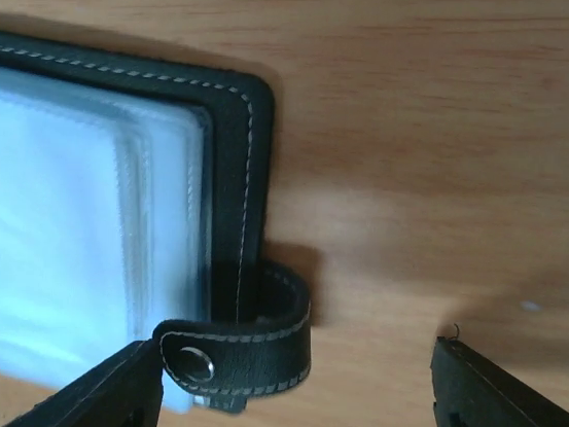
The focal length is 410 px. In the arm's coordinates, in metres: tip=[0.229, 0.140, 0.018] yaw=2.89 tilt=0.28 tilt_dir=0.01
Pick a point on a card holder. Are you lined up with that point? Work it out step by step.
Card holder: at (237, 308)
Spot straight below the gripper: (297, 361)
Offset right in the picture ≈ -0.016 m
Offset up in the picture ≈ 0.009 m
Picture right, in the arm's axes = (cos(yaw), sin(yaw)) = (cos(2.89), sin(2.89)) = (-0.969, 0.249)
Picture up, in the arm's axes = (-sin(yaw), cos(yaw)) = (-0.249, -0.969)
Move = offset right · picture right + offset up · picture up = -0.016 · (-0.969, 0.249) + 0.009 · (-0.249, -0.969) = (0.013, -0.013) m
New position = tip + move = (0.229, 0.140) + (0.013, -0.013) = (0.242, 0.127) m
Length of the move = √(0.013² + (-0.013)²) = 0.018 m
Lined up (within 0.02 m)? 0.018 < 0.02, so yes
